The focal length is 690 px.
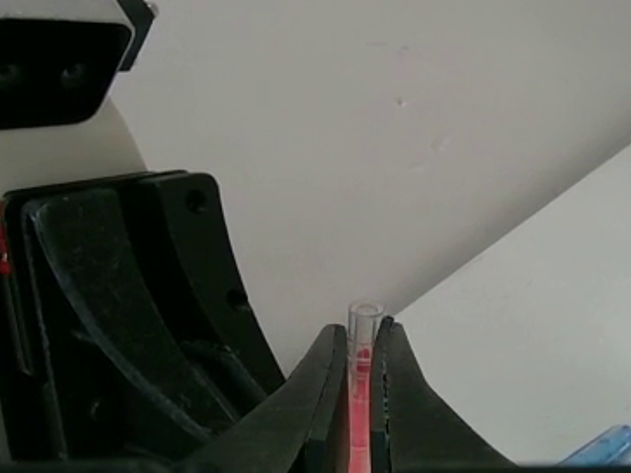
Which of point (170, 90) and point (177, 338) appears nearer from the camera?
point (177, 338)

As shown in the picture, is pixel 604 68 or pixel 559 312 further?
pixel 604 68

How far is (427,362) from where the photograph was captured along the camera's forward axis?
2.018 ft

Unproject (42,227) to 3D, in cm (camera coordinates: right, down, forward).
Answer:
(-6.9, -0.2, 18.2)

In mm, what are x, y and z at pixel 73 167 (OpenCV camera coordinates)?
(-71, -20, 211)

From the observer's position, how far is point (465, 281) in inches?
26.64

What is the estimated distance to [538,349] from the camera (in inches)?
21.15

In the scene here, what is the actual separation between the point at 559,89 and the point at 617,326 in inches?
11.38

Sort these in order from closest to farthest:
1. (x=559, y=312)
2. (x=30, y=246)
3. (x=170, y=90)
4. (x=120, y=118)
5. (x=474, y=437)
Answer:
1. (x=474, y=437)
2. (x=30, y=246)
3. (x=120, y=118)
4. (x=559, y=312)
5. (x=170, y=90)

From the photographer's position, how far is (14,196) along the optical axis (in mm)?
189

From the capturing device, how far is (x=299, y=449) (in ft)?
0.27

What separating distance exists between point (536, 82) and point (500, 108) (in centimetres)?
4.6

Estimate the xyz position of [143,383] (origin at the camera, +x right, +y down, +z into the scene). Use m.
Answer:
(-0.044, 0.038, 0.180)

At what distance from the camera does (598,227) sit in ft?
2.00

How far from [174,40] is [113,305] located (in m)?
0.47

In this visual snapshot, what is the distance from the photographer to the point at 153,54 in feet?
2.03

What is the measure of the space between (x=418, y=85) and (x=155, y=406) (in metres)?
0.53

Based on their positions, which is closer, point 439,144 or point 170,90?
point 170,90

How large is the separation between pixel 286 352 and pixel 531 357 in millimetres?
287

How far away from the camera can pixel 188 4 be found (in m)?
0.61

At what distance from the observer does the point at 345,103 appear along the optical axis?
65.7cm

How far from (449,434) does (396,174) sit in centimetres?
61.4

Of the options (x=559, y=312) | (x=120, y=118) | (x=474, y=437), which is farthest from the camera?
(x=559, y=312)
